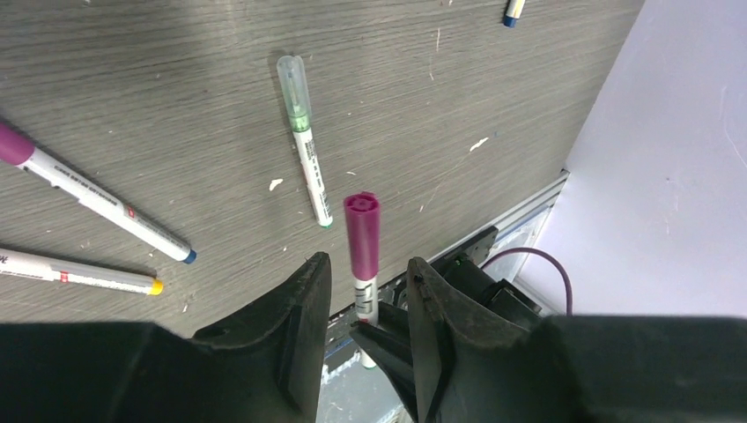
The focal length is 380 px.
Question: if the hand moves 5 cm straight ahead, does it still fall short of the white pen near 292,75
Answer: yes

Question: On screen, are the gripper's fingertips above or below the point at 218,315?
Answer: above

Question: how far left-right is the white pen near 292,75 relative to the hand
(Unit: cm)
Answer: left 4.1 cm

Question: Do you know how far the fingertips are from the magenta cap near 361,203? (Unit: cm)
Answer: 3.3 cm

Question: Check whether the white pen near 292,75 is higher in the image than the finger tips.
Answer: yes

